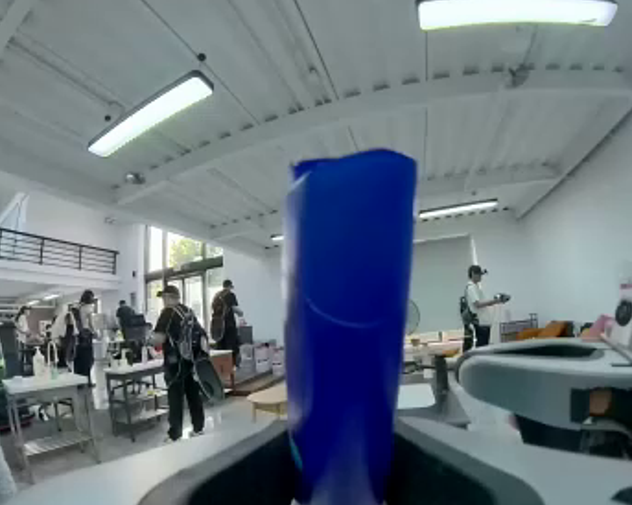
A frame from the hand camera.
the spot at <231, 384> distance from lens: 4.1 m.
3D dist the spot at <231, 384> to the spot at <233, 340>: 0.9 m.
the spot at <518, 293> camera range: 4.5 m.
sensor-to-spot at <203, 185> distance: 3.4 m.
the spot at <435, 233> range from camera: 5.2 m.
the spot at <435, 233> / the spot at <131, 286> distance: 6.6 m.
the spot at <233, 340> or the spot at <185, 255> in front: The spot at <233, 340>.
